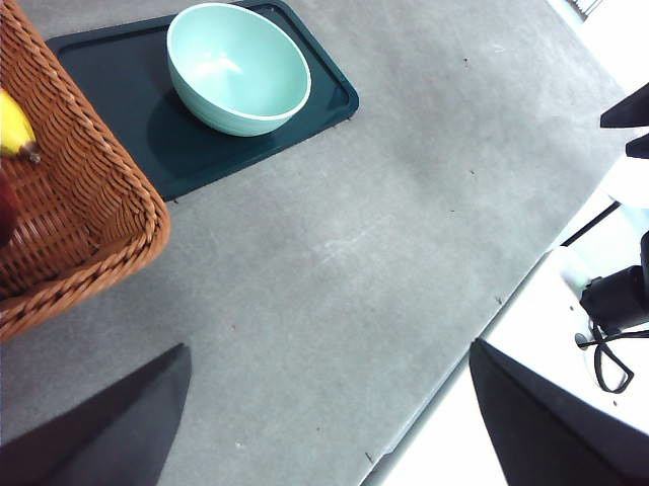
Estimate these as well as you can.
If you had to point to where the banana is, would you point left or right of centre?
left

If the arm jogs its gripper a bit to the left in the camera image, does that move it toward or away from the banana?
toward

